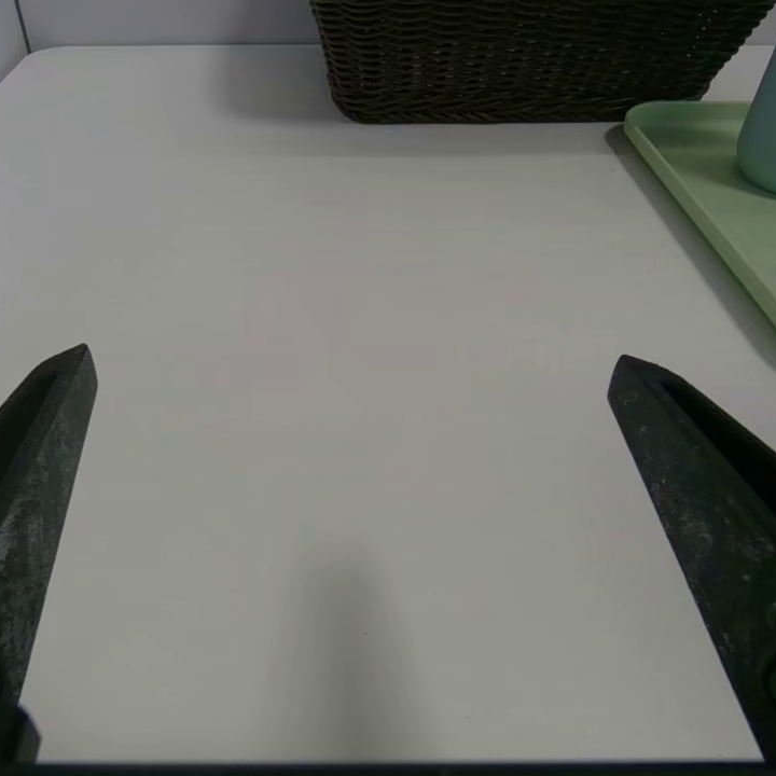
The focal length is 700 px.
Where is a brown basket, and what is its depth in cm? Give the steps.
Location: (434, 60)
Opposite edges: (327, 61), (726, 61)
Size in pixels = 726 - 327 = 399 px
Physical size: about 23.7 cm
Distance = focal length * physical size / size in pixels = 700 * 23.7 / 399 = 41.6 cm
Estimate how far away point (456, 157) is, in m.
0.409
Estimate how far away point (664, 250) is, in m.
0.332
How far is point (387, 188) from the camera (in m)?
0.383
